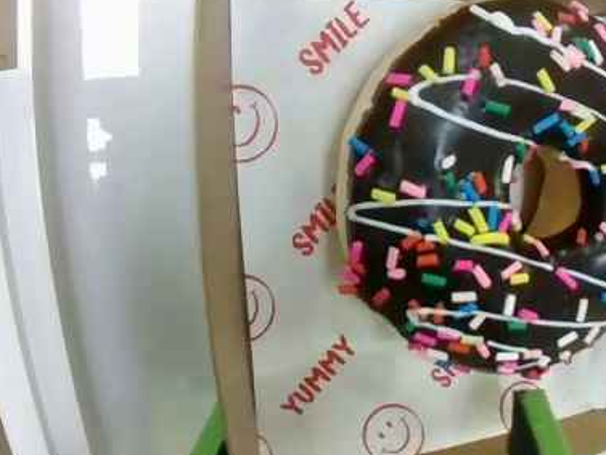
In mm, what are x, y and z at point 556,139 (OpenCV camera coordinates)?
(55, -20, 117)

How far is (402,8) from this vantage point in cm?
13.3

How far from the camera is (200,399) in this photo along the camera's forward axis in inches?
5.68

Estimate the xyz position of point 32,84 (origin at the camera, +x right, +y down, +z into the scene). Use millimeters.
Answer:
(-54, -28, 104)

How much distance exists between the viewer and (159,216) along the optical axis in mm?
132

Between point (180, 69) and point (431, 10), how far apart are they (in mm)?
62

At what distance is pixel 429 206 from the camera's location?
112mm

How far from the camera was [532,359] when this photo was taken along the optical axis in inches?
5.05

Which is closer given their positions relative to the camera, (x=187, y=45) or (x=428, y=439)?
(x=187, y=45)

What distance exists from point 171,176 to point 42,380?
0.054 m

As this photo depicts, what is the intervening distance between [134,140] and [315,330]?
6.4cm

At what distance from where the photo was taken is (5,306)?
0.108 metres

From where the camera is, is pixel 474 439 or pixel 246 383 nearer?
pixel 246 383

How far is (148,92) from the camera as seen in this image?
0.410 ft

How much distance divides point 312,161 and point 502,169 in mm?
44

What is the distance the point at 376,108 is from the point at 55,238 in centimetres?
7.5

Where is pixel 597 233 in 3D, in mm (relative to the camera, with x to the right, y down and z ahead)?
(69, 1, 125)

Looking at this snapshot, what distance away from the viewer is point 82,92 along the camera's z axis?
118 mm

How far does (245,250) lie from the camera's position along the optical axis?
134 mm

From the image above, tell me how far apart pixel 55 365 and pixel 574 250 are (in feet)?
0.395
